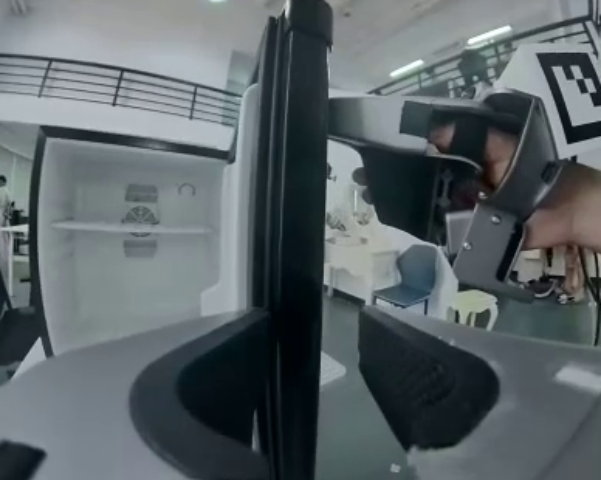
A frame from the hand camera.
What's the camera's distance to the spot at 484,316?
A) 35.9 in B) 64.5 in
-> B
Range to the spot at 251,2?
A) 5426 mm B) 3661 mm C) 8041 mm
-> B
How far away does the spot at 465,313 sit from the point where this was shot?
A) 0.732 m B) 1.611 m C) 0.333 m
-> B
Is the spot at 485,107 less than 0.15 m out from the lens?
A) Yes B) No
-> A
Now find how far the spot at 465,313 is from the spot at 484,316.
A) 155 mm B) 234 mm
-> B
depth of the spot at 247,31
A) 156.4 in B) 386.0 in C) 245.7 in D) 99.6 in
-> A
